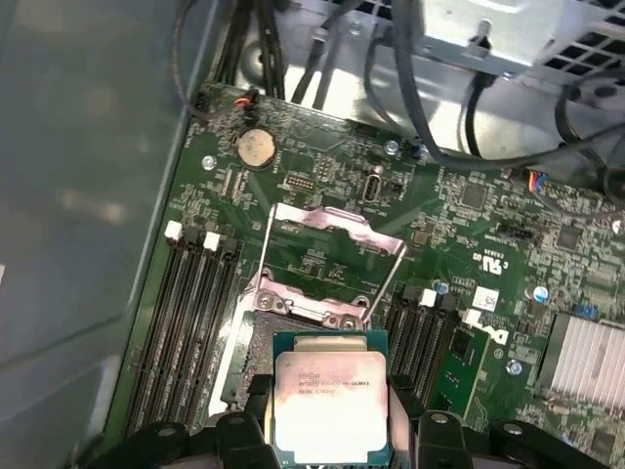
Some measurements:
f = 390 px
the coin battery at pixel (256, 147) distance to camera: 0.21 metres
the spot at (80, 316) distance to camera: 0.16 metres
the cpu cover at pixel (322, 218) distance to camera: 0.21 metres
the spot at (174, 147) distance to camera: 0.21 metres
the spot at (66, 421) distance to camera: 0.18 metres
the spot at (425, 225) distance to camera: 0.21 metres
